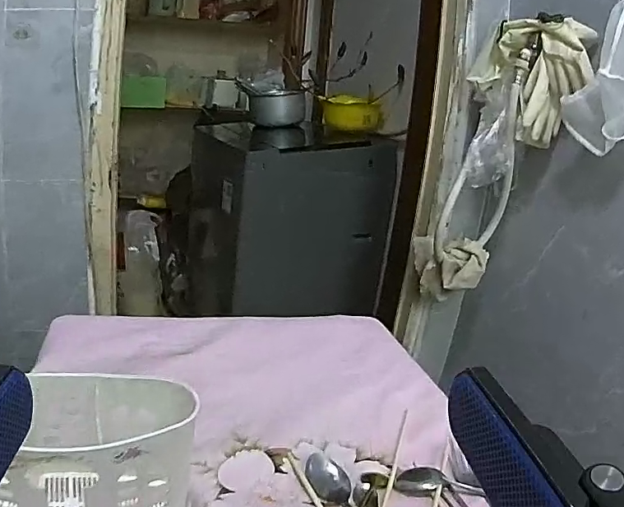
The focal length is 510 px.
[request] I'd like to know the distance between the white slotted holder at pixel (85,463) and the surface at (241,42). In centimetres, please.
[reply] About 215.3 centimetres
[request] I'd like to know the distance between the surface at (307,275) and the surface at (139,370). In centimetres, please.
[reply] About 98.6 centimetres
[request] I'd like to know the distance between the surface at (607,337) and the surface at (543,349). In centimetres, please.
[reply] About 16.9 centimetres
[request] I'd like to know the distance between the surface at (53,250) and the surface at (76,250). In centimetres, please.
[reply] About 4.5 centimetres
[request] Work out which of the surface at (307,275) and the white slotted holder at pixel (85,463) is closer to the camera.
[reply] The white slotted holder at pixel (85,463)
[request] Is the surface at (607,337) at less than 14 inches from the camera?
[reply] No
